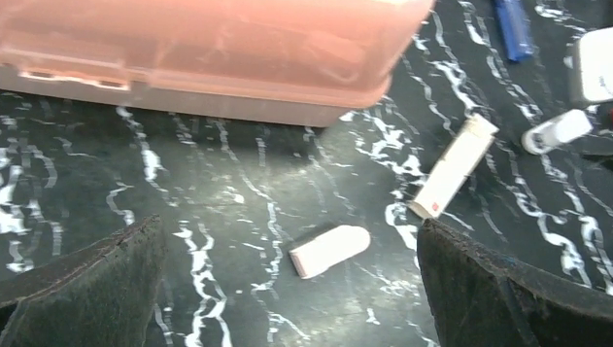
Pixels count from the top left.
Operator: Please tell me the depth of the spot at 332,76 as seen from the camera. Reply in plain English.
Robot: The camera is 27.3 centimeters from the spot at 332,76.
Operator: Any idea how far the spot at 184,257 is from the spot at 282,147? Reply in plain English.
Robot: About 13.4 centimeters apart.
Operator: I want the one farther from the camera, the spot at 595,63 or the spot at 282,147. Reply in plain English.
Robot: It would be the spot at 282,147.
